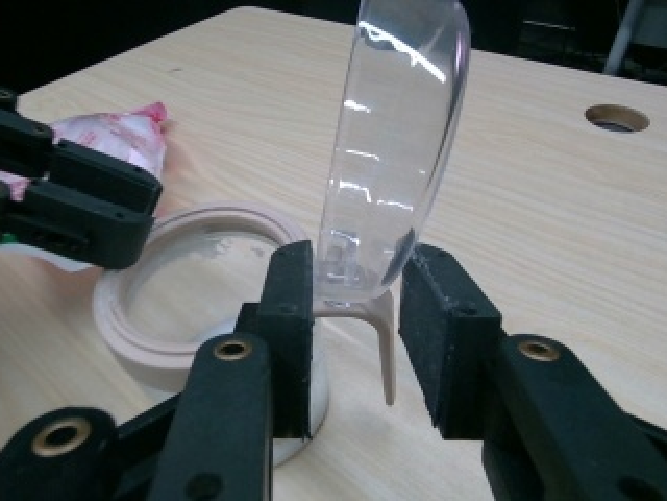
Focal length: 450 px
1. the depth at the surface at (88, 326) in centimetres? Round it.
26 centimeters.
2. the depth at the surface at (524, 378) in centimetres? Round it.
6 centimeters.
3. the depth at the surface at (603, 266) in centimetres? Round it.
27 centimeters.
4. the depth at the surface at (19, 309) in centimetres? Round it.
27 centimeters.
